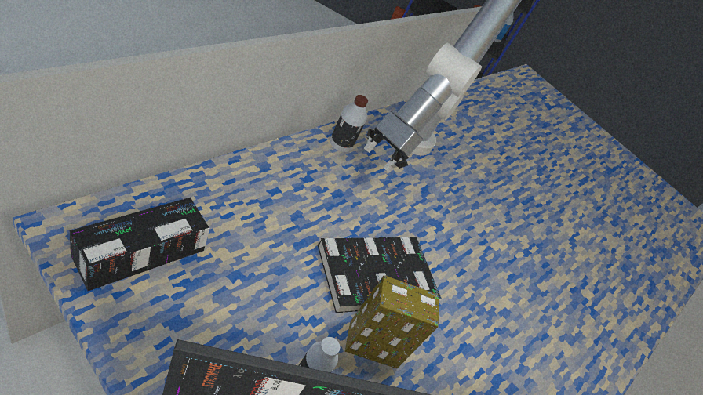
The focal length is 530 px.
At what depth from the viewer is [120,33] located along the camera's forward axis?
2501mm

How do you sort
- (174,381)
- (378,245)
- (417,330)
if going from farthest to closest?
(378,245), (417,330), (174,381)

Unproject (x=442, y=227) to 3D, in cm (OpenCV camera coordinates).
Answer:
(21.5, 7.1, 123.8)

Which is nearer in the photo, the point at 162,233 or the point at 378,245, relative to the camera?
the point at 162,233

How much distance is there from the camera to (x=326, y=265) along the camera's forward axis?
1034 mm

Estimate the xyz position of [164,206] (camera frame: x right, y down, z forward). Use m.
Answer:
(-0.326, 0.016, 0.916)

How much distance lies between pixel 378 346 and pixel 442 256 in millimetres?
336

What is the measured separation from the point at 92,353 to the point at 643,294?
125.8 cm

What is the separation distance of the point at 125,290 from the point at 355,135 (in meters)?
0.622

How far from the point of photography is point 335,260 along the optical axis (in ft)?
3.379

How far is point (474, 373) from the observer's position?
100.2 centimetres

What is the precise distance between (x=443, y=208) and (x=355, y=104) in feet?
1.087

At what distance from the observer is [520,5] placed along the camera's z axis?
2429 mm

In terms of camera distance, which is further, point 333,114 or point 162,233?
point 333,114

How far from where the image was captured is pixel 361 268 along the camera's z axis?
1.040 m

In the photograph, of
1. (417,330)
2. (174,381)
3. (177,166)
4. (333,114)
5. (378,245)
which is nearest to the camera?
(174,381)

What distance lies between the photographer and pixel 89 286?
837 millimetres

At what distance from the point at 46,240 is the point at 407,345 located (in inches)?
24.76

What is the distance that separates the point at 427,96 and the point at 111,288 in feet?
2.280

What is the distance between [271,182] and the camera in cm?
114.1

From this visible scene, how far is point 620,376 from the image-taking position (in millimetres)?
1128

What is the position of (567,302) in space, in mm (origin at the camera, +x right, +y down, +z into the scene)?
(502, 243, 1221)

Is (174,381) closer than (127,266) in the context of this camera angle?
Yes
